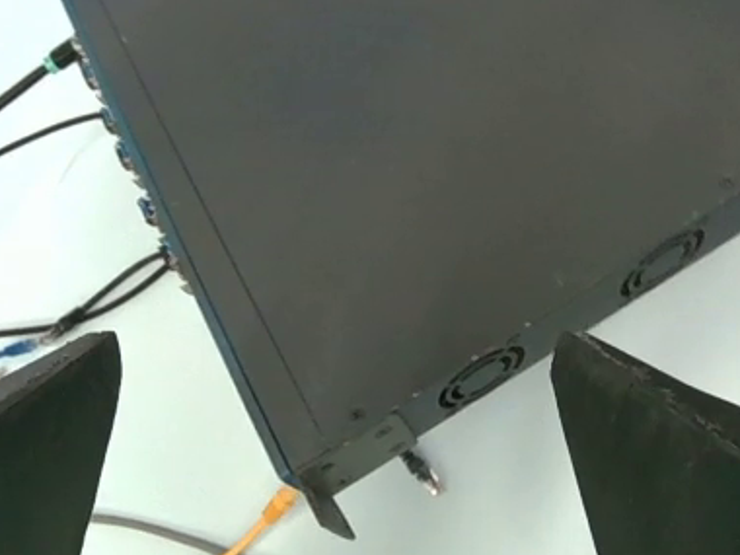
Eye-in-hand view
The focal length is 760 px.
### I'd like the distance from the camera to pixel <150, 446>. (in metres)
0.632m.

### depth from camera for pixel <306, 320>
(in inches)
11.5in.

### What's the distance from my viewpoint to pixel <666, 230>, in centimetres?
27.1cm.

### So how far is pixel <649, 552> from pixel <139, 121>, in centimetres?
31.6cm.

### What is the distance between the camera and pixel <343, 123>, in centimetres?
32.9cm.

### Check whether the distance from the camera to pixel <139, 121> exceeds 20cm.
Yes.

